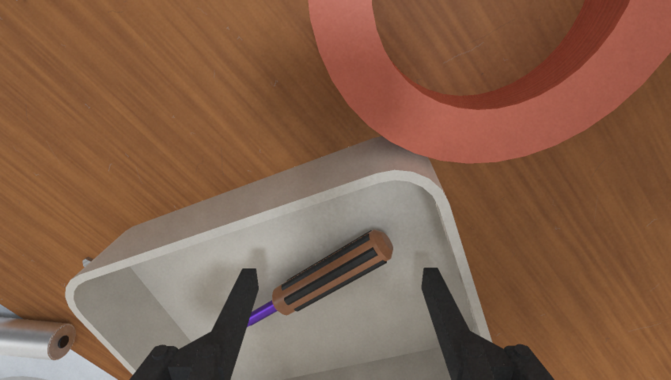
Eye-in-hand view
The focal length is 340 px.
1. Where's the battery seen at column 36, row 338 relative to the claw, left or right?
left
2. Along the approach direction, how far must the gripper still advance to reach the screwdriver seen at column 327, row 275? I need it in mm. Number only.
9
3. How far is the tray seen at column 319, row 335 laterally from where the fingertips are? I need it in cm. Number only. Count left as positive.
1
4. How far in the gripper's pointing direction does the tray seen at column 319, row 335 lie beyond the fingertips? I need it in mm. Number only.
27
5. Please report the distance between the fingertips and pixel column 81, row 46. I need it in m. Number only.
0.15
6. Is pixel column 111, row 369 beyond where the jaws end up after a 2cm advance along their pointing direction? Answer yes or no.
Yes.
